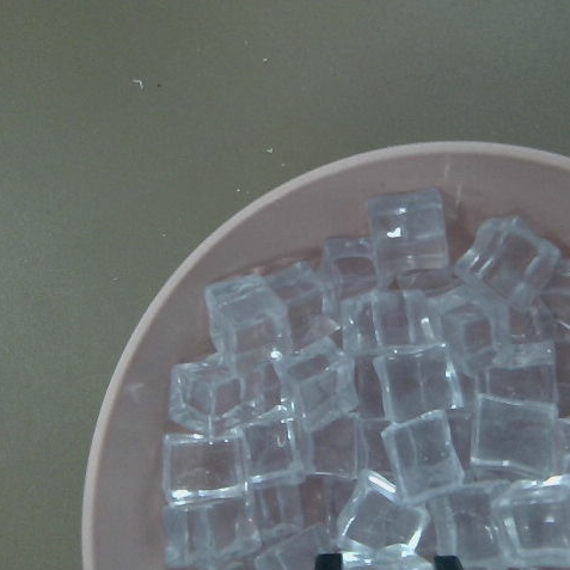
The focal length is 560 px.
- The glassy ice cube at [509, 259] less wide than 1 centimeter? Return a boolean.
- False
